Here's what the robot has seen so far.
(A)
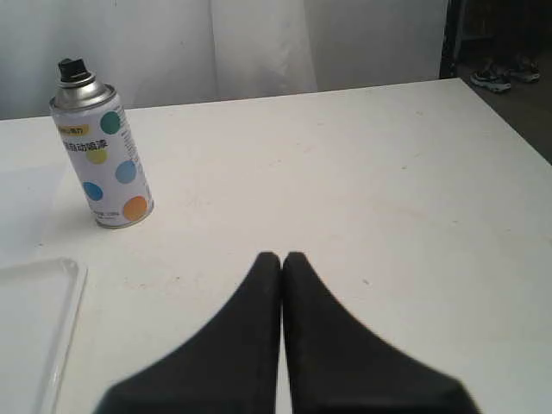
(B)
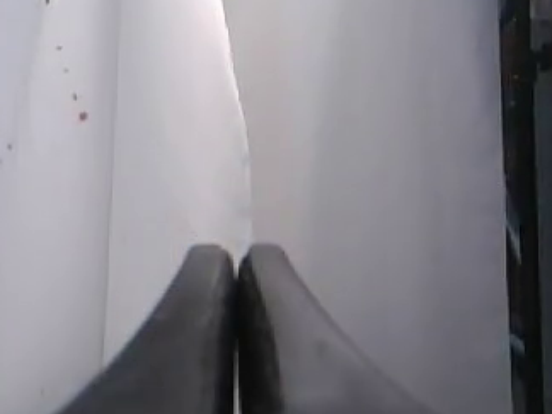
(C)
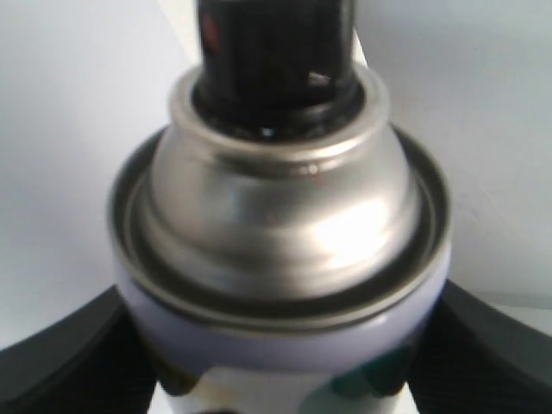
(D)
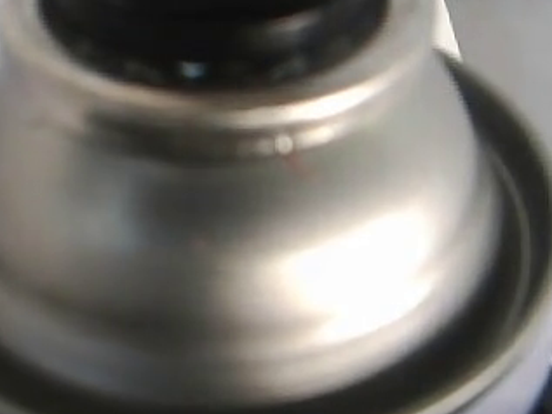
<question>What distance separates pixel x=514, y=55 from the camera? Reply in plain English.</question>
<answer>535mm or so.</answer>
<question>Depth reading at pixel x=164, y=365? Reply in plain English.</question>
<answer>Close to 72mm.</answer>
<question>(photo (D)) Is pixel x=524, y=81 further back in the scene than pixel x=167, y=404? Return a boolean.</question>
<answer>True</answer>
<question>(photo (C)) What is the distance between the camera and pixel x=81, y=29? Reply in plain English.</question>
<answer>The camera is 211mm from pixel x=81, y=29.</answer>
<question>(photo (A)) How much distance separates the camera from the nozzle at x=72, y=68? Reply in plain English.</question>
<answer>I'd estimate 371mm.</answer>
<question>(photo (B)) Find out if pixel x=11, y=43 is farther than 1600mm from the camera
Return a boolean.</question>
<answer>False</answer>
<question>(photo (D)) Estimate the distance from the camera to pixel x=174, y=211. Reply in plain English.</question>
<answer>71mm or so.</answer>
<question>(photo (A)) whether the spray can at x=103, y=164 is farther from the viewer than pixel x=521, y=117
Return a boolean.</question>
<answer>False</answer>
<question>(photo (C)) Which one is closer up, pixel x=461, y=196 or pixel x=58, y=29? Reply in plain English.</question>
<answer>Pixel x=58, y=29 sits closer.</answer>
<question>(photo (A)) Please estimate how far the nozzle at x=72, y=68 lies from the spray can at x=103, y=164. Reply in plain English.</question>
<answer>Straight line: 88mm.</answer>
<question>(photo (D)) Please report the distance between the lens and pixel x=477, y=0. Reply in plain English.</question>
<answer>534mm, roughly.</answer>
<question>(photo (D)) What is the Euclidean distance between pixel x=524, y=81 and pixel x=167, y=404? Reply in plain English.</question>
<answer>About 500mm apart.</answer>
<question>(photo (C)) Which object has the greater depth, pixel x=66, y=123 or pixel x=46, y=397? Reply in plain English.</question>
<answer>Pixel x=66, y=123, it's more distant.</answer>
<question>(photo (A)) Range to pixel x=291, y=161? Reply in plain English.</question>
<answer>I'd estimate 537mm.</answer>
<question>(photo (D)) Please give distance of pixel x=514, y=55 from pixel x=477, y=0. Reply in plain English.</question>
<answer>~40mm</answer>
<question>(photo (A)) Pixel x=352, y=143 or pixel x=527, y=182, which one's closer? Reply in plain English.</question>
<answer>pixel x=527, y=182</answer>
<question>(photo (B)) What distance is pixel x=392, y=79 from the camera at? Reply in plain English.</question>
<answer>919mm from the camera.</answer>
